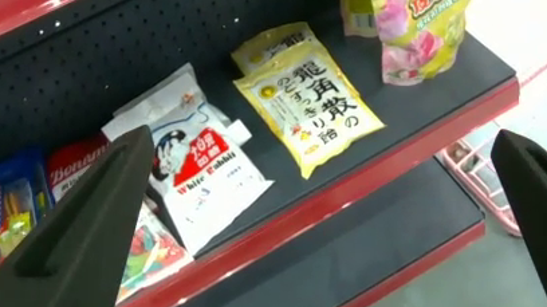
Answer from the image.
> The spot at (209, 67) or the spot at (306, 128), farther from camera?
spot at (209, 67)
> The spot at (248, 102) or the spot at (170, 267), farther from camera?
spot at (248, 102)
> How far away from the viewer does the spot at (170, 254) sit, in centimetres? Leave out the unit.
55.3
